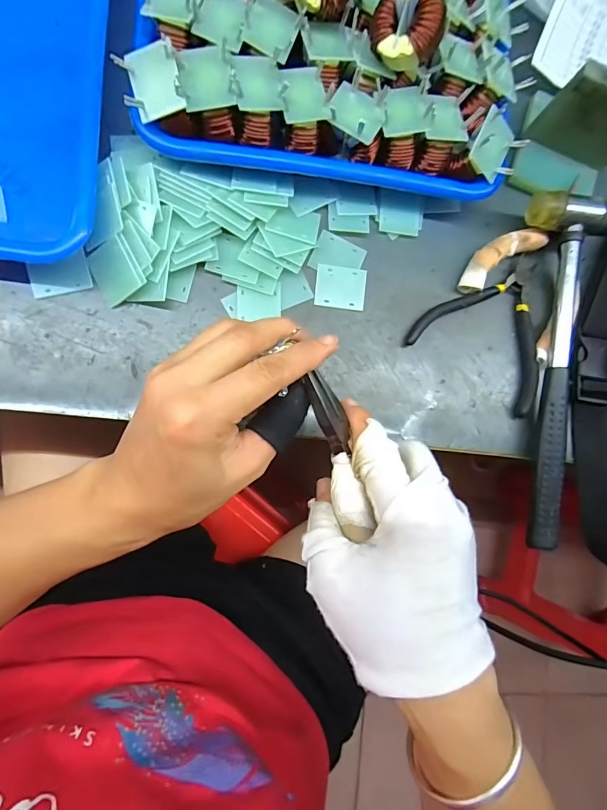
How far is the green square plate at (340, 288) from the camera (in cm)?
28.4
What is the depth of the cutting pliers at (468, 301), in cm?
30.0
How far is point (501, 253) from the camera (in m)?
0.292
